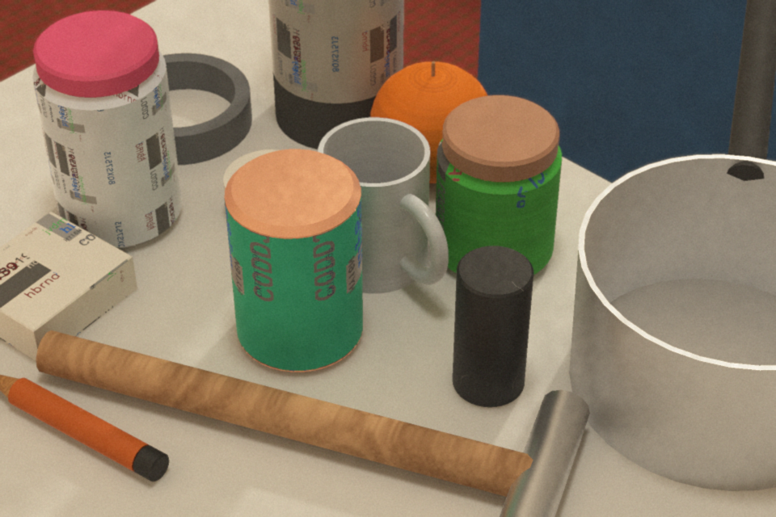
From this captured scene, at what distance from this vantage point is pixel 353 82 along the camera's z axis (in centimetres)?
100.1

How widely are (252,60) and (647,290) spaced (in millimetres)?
353

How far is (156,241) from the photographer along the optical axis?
96.9cm

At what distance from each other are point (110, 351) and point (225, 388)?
72 millimetres

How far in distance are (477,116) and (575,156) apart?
659mm

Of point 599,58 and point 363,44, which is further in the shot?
point 599,58

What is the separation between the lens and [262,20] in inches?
45.47

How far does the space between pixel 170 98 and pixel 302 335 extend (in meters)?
0.289

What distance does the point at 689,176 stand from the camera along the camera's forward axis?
2.906 ft

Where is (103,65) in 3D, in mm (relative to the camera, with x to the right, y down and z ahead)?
(-163, -111, 885)

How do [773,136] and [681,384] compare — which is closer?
[681,384]

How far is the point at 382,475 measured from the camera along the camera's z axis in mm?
829

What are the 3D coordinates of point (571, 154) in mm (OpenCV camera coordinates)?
(185, -104, 1554)

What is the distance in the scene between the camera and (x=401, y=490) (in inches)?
32.32

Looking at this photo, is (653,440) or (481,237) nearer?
(653,440)

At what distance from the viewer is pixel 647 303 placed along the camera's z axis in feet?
3.024

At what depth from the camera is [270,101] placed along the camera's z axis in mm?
1079
